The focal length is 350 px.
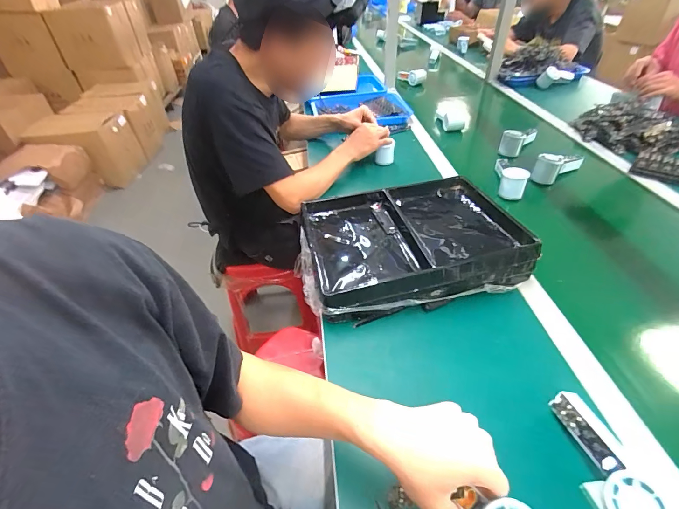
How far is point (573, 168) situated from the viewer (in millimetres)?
898

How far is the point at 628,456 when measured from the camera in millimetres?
378

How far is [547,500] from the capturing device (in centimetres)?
39.8

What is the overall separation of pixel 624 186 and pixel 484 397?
72.1cm

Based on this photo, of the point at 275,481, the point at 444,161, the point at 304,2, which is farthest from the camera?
the point at 444,161

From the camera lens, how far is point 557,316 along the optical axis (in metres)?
0.587

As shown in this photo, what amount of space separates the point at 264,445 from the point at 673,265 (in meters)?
0.885

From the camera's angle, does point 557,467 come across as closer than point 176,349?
No

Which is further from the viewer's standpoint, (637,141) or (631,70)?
(631,70)

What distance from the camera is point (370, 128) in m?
0.932

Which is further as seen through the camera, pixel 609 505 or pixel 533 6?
pixel 533 6

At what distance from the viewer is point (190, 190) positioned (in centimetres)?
267.7

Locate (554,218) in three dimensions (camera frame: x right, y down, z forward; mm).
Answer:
(527, -87, 847)

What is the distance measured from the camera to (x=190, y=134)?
824 mm

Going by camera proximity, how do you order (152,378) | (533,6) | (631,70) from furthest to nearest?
1. (533,6)
2. (631,70)
3. (152,378)

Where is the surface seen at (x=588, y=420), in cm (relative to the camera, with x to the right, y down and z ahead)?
(29.6, 19.7, 41.2)

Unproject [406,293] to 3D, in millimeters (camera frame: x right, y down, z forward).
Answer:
(108, 63, 555)

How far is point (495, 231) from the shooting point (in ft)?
2.116

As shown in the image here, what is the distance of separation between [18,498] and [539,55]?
182.4 centimetres

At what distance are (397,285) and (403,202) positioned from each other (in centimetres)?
28.1

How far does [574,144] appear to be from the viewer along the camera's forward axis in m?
1.032

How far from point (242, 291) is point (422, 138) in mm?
775

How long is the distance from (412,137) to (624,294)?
69.2cm
